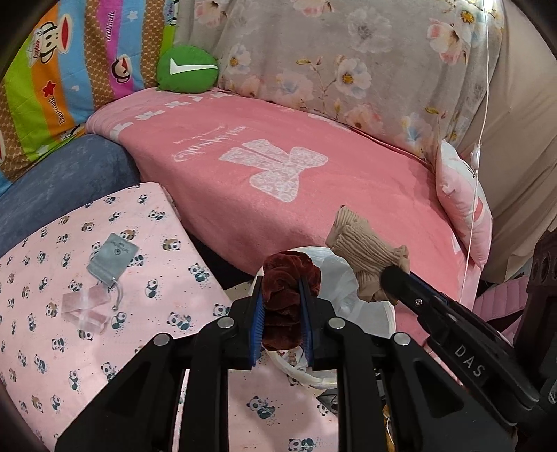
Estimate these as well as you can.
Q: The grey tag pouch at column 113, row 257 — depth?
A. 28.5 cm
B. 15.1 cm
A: A
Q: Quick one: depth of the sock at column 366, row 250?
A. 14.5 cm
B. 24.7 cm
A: A
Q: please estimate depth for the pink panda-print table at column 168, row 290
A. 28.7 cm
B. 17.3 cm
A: A
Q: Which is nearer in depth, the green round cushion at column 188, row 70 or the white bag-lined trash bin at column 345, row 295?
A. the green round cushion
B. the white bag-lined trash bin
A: B
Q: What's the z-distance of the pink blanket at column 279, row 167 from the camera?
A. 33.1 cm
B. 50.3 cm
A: B
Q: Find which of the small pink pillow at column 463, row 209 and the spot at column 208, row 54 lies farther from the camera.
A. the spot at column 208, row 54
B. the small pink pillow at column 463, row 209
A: A
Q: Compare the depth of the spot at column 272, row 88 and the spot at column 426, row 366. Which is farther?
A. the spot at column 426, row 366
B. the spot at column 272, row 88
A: B
